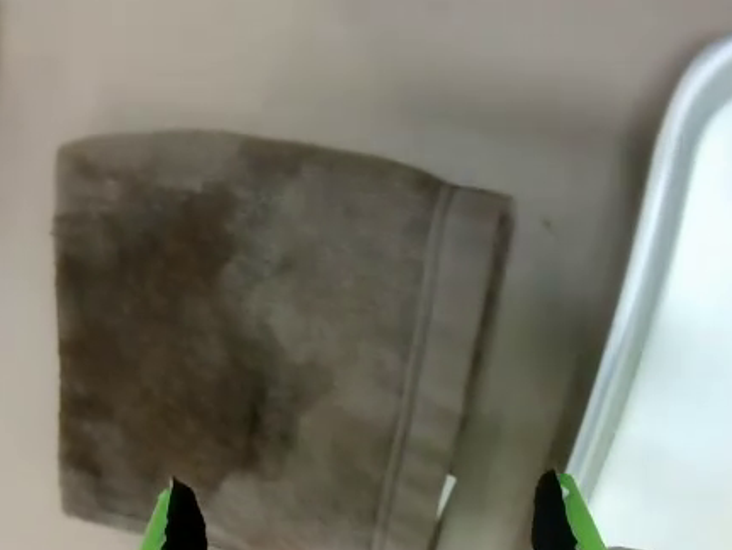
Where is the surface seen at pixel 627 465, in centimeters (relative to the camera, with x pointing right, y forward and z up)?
(8.9, 19.0, -6.3)

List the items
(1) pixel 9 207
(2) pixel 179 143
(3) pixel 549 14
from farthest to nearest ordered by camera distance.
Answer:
1. (1) pixel 9 207
2. (2) pixel 179 143
3. (3) pixel 549 14

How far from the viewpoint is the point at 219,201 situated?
8.12 inches

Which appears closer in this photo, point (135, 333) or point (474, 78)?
point (474, 78)

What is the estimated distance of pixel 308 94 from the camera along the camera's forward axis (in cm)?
20.5

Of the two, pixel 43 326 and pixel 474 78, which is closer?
pixel 474 78

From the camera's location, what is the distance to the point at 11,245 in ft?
0.814

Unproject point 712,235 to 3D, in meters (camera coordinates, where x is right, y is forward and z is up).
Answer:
(0.109, 0.175, 0.014)

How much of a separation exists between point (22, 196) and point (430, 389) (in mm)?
192

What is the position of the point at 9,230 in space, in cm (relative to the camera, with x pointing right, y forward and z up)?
(-16.0, 24.7, 2.2)

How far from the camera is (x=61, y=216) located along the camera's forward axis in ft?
0.712

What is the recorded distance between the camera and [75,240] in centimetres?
21.9

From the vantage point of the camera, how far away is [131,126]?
22.4 cm

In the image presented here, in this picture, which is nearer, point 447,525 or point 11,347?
point 447,525

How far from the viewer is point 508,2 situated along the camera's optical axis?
0.184m

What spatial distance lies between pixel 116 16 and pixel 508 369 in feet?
0.656

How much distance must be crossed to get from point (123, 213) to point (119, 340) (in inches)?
1.94

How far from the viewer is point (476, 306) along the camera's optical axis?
0.182m

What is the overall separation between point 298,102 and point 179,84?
0.048 metres

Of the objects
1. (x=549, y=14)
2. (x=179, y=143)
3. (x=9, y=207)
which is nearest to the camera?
(x=549, y=14)

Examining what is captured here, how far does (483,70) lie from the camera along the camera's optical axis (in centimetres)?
18.9

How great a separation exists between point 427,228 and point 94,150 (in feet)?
0.410

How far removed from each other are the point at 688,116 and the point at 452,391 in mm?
108
